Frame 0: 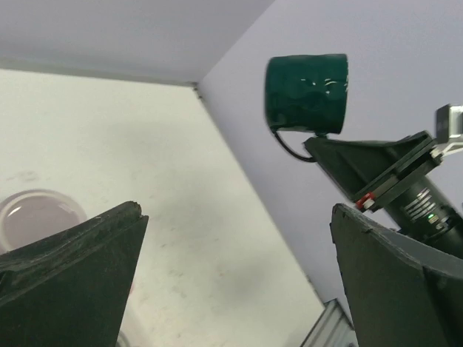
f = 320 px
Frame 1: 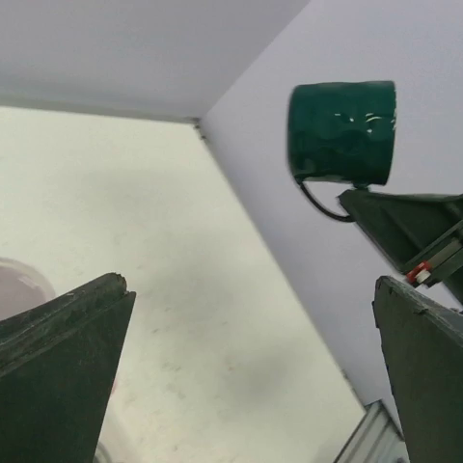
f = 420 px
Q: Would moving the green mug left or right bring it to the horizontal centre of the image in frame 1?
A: Left
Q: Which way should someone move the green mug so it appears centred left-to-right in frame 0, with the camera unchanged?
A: Left
